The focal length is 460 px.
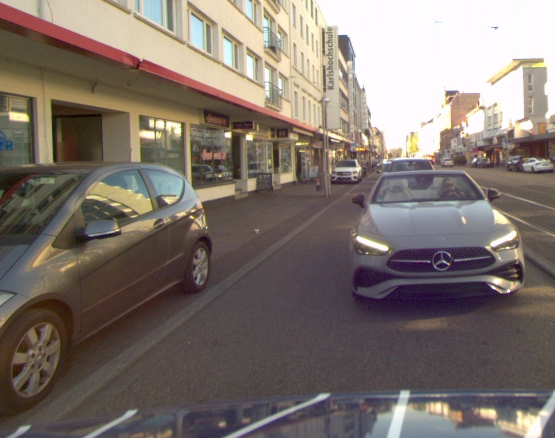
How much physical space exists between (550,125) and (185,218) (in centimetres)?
4726

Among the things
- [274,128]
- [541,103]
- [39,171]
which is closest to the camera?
[39,171]

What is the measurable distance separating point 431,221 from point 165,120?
10791 millimetres

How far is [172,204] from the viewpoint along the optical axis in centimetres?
576

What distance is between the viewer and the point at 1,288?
359 cm

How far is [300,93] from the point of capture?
105 ft

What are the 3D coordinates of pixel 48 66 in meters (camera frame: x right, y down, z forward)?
(-3.59, -2.59, 8.65)

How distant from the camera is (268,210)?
53.9ft

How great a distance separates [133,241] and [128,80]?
20.8ft

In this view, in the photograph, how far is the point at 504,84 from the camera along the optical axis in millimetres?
58091

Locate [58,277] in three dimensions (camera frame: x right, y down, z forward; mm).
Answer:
(-1461, 379, 3905)

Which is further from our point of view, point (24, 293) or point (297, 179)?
point (297, 179)

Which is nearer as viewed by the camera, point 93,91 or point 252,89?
point 93,91

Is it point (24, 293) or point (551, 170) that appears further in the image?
point (551, 170)

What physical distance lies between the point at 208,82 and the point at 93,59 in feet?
29.5

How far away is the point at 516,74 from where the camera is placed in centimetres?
5242

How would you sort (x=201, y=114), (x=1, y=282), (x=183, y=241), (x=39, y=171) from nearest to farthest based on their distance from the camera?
(x=1, y=282)
(x=183, y=241)
(x=39, y=171)
(x=201, y=114)

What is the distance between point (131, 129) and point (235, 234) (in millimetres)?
3788

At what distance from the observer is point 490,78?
67214 mm

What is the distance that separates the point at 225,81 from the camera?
729 inches

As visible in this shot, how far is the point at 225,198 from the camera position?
61.2 feet

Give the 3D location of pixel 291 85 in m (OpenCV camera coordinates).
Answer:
(1.04, -8.59, 29.42)

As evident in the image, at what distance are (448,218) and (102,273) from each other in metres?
3.40
